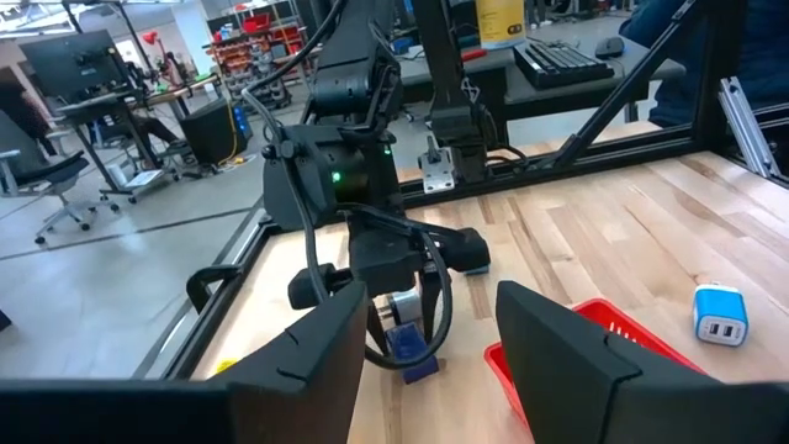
Q1. how far should the hand go to the side and up or down to be in front of the red tray at <598, 310>
Use cm. Tell me briefly.
A1. Move the gripper 15.0 centimetres right and 11.7 centimetres down.

Q2. how far is the red tray at <598, 310> in front of gripper along the direction its pointing
Use cm. Tell me briefly.
A2. Approx. 18.0 centimetres.

